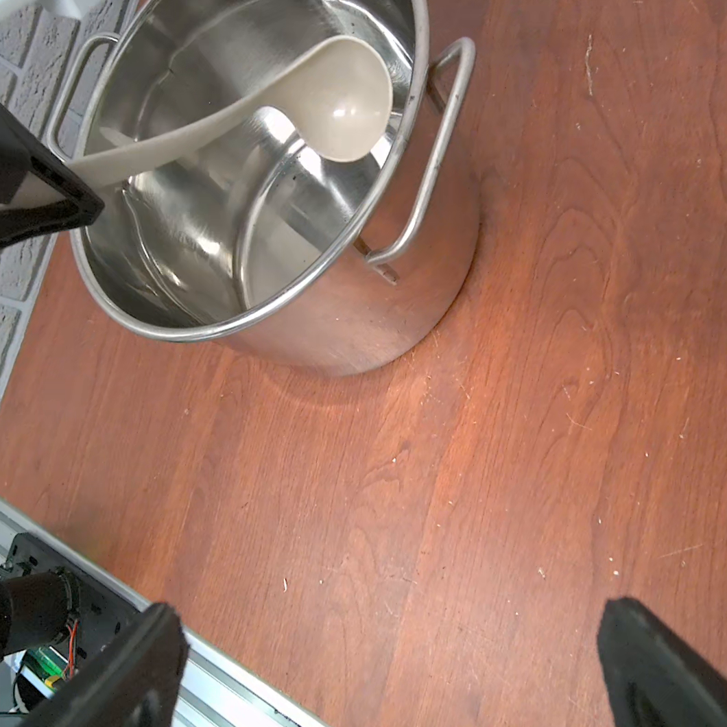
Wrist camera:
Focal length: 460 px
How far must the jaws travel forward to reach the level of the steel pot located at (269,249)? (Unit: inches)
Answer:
I'd say 15.3 in.
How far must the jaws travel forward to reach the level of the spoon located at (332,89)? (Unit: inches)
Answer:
I'd say 10.8 in.
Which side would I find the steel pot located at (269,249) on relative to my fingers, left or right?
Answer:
For the steel pot located at (269,249), it's left.
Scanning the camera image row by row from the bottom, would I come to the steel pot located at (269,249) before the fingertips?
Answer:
No.
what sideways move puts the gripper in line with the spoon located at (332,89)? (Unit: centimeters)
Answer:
Roughly 4.3 cm to the left for the spoon located at (332,89).
